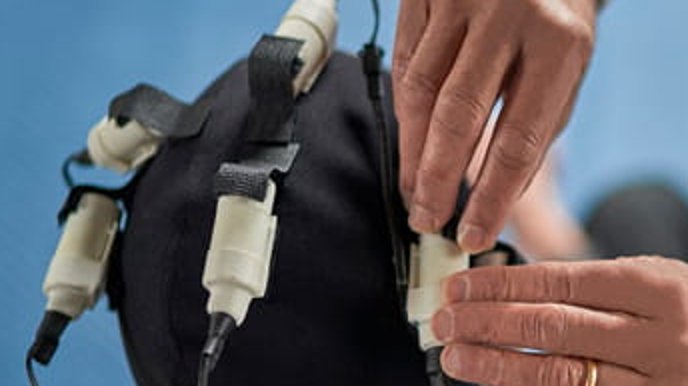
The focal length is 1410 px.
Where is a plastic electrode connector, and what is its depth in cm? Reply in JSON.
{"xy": [241, 253], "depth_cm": 63.4}
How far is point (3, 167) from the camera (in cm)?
71.0
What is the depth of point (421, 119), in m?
0.69
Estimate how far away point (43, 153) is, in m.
0.71
